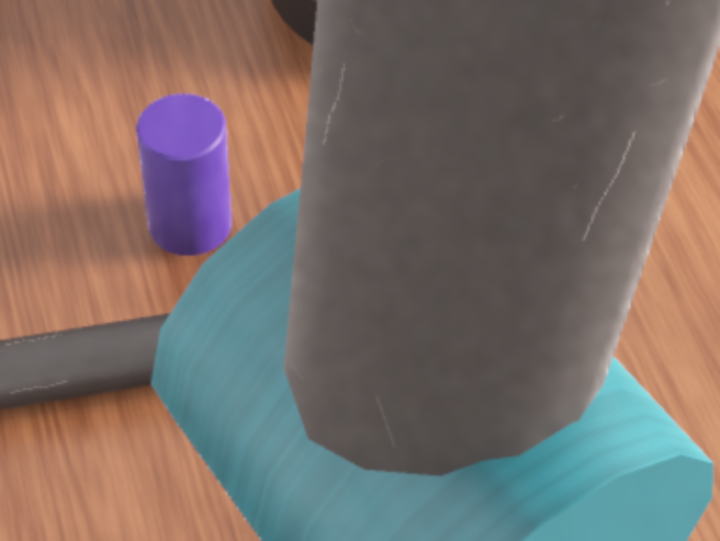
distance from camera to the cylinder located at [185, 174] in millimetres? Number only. 605
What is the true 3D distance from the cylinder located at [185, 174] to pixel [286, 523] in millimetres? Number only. 255
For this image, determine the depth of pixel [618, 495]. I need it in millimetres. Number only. 352
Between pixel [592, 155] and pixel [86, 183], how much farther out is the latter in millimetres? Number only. 389
